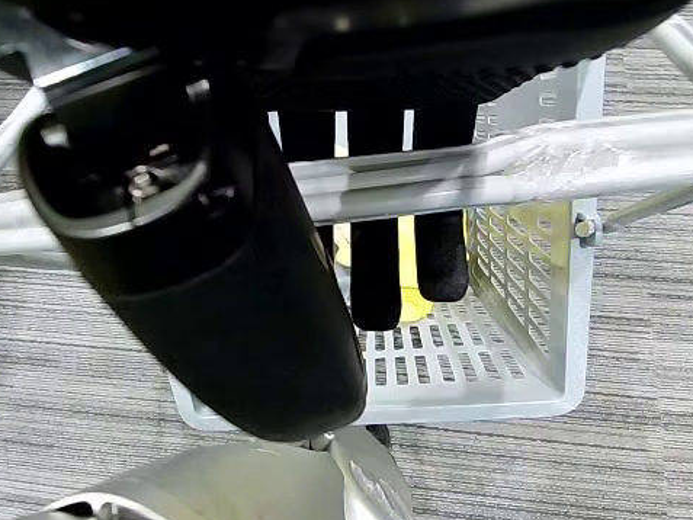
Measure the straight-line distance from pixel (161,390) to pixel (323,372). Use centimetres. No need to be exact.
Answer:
It's about 65 cm.
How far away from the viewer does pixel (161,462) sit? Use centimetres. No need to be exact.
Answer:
It's roughly 17 cm from the lens.
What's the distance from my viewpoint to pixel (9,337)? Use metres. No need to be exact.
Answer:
0.68 m or so.
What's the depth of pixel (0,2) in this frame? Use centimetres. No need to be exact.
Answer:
Close to 5 cm.
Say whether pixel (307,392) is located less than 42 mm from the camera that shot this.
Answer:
No.
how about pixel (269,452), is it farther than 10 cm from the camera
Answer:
Yes.
